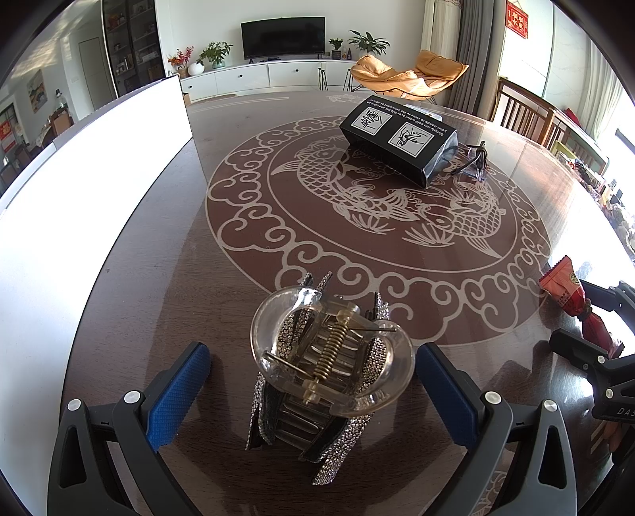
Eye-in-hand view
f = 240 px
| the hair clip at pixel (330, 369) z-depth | 7.5 cm. |
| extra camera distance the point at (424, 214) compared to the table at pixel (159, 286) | 3.7 cm. |
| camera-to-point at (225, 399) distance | 10.2 cm. |
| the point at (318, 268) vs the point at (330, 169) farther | The point at (330, 169). |
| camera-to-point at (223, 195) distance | 19.1 cm. |
